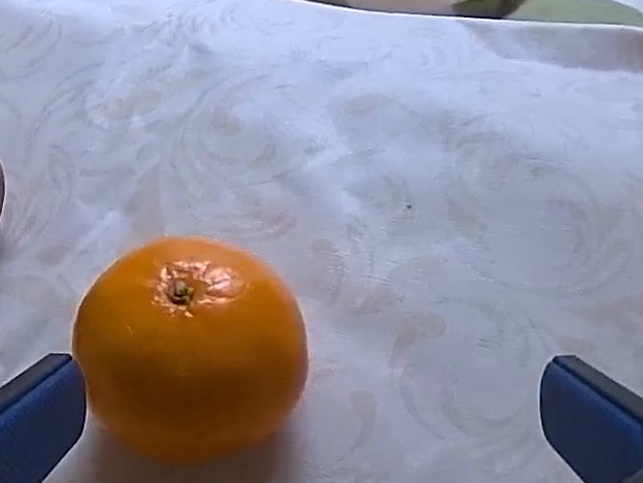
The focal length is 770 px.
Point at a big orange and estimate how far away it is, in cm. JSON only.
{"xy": [190, 347], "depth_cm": 16.6}
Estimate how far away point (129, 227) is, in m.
0.24
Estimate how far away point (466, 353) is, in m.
0.20
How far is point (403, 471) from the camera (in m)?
0.19
